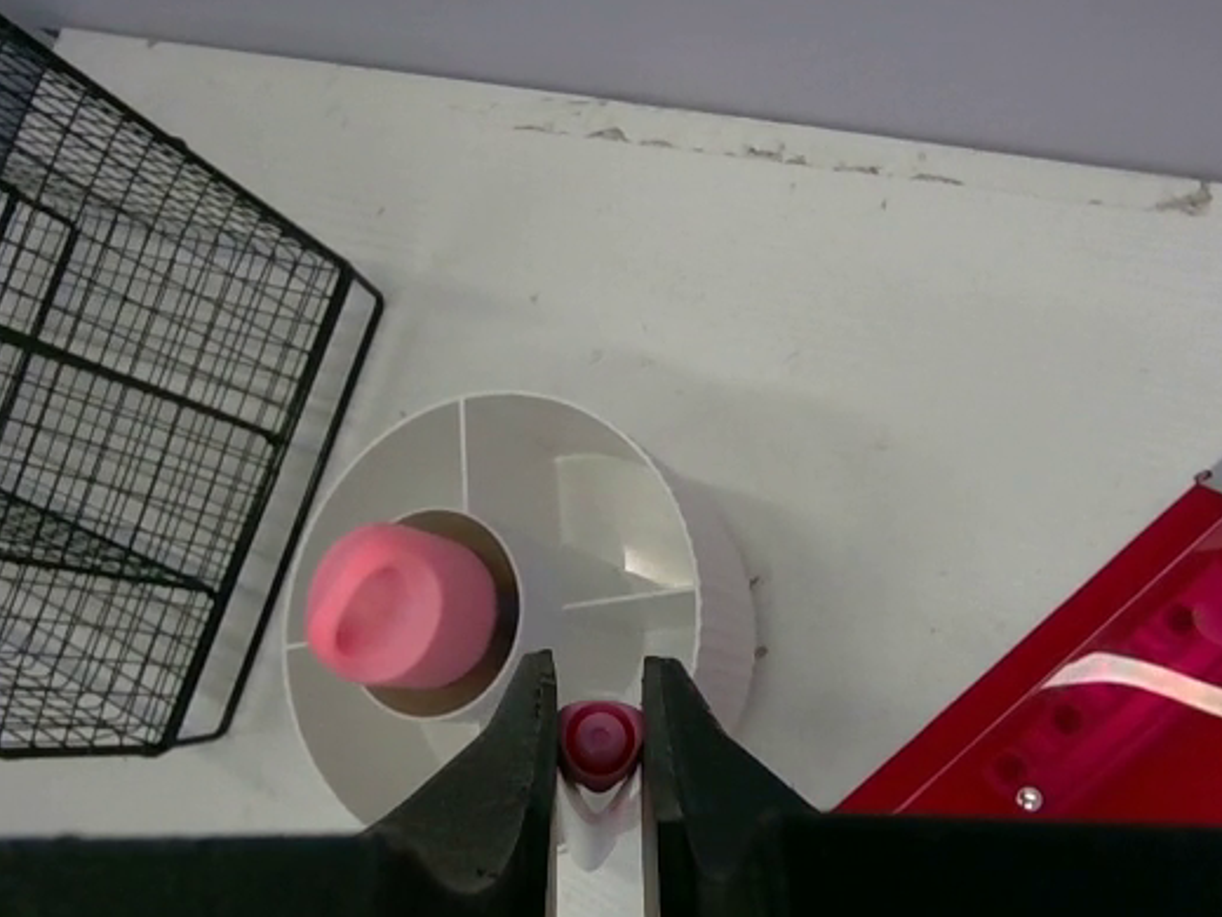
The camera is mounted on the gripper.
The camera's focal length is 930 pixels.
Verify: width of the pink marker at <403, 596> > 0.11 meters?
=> No
